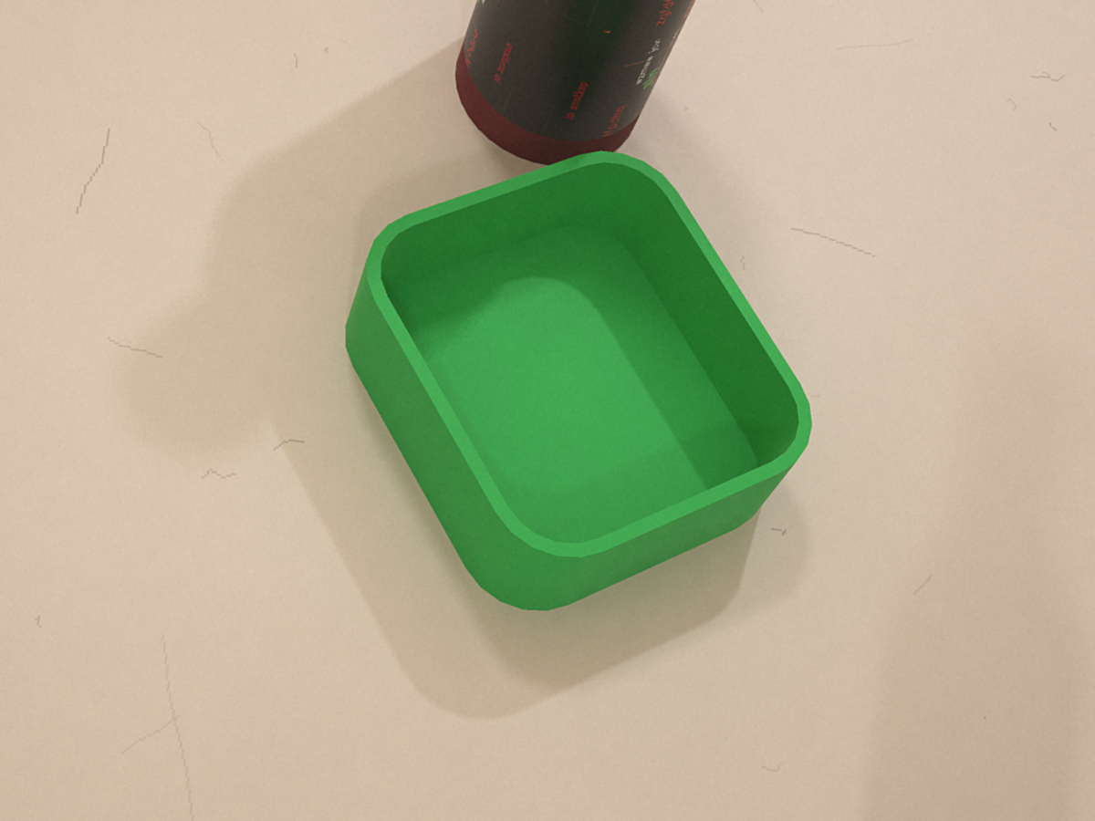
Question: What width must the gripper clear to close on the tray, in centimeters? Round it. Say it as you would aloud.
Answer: eleven centimetres

